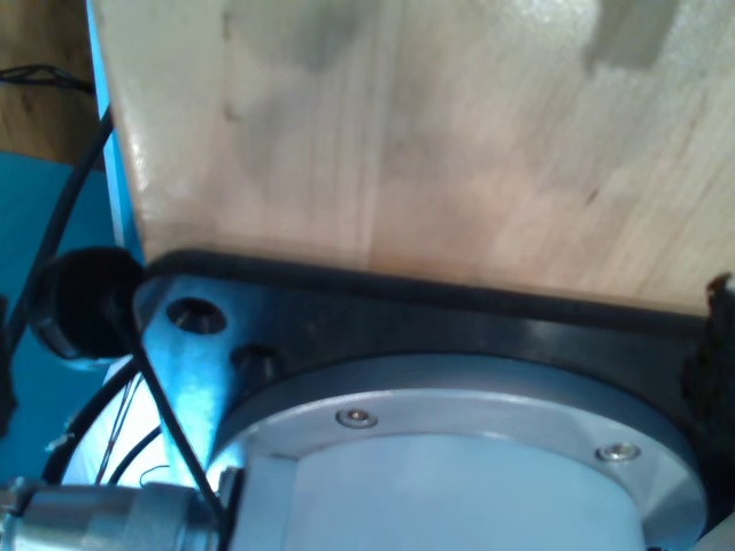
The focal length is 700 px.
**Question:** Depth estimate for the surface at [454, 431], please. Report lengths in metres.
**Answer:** approximately 0.140 m

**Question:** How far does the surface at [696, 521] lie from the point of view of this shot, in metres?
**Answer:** approximately 0.165 m

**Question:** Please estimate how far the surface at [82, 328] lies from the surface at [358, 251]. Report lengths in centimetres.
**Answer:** approximately 5.9 cm

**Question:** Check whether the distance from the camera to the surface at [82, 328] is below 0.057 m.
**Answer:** no

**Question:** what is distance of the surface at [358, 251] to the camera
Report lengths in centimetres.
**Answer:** approximately 13.0 cm

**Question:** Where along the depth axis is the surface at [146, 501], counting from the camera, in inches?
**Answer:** approximately 6.0 in

